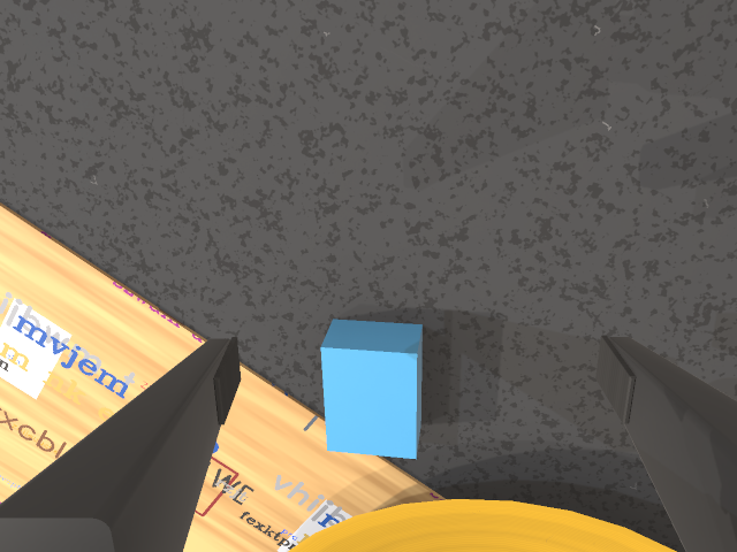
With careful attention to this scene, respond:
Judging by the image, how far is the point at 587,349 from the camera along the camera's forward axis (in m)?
0.237

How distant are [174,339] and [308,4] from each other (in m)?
0.137

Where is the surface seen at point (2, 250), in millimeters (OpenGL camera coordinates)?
(-142, 10, -258)

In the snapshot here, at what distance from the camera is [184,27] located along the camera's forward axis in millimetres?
211

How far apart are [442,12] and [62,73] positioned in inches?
5.07

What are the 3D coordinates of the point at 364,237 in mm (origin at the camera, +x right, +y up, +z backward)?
(-1, 14, -232)

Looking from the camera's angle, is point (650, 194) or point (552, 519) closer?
point (650, 194)

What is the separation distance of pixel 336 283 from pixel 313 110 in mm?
63

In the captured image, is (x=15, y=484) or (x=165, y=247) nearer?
(x=165, y=247)

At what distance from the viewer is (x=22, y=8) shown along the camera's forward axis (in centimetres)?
21.7

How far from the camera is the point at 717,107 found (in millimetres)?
196

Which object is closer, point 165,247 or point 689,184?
point 689,184

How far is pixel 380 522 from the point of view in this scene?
25.8cm

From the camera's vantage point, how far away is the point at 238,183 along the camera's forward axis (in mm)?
231

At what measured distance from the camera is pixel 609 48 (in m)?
0.194

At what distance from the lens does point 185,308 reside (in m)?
0.258

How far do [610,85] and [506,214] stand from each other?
0.050m
